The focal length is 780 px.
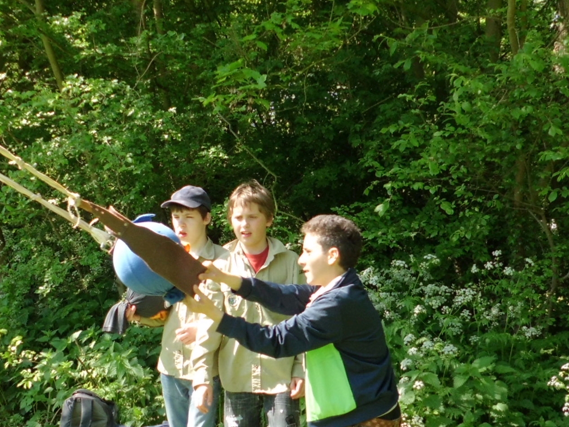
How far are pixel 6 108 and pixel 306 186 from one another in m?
2.67

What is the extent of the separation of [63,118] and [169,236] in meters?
3.07

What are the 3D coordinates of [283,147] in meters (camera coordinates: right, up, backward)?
(-0.03, 0.61, -7.50)

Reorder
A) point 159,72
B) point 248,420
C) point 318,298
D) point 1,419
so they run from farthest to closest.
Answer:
point 159,72, point 1,419, point 248,420, point 318,298

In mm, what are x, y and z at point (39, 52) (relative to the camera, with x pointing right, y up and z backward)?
(-2215, 1436, -7022)

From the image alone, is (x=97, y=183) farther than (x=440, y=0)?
No

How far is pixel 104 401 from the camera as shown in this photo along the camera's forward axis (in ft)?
16.8

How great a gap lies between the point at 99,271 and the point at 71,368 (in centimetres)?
114

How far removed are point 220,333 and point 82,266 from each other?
12.4 ft

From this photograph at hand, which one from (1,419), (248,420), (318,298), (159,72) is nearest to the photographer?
(318,298)

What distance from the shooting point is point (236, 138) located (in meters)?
6.74

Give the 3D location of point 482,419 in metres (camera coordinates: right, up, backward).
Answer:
(1.23, -1.30, -4.91)

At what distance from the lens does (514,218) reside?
246 inches

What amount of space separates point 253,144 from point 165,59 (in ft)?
3.76

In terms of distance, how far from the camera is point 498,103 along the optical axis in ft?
18.3

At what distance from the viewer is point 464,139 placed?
230 inches

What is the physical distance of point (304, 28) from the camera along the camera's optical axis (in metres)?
6.54

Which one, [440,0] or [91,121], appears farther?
[440,0]

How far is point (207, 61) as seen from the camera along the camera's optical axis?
663cm

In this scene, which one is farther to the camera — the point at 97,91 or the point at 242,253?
the point at 97,91

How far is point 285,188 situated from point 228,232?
35.0 inches

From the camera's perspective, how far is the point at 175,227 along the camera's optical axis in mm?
3979

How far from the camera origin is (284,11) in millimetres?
7185
